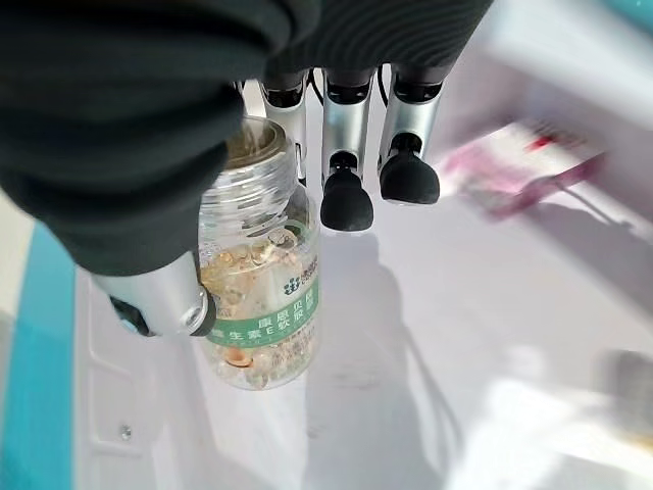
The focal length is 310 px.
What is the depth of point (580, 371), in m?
0.166
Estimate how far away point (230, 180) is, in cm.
8.7
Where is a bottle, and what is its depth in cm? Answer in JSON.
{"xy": [259, 229], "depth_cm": 9.7}
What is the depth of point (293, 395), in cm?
18.0
